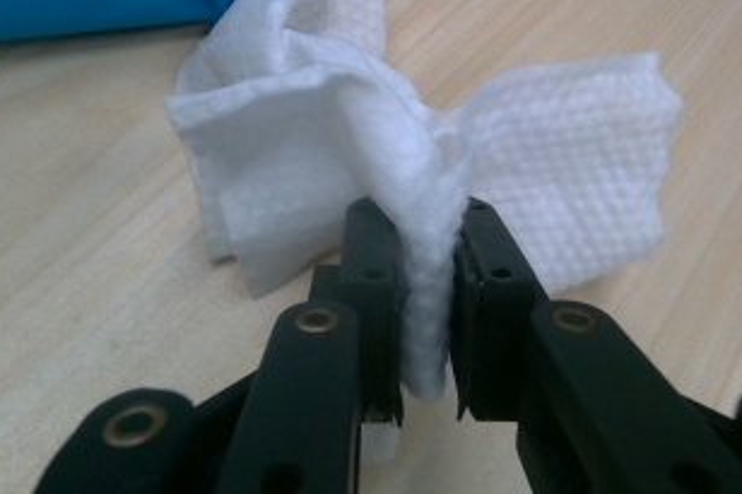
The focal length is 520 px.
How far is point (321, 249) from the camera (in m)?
0.100
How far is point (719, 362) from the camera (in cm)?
13.9
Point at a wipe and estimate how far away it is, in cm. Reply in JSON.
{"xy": [311, 131], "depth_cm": 9.1}
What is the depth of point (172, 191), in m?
0.121
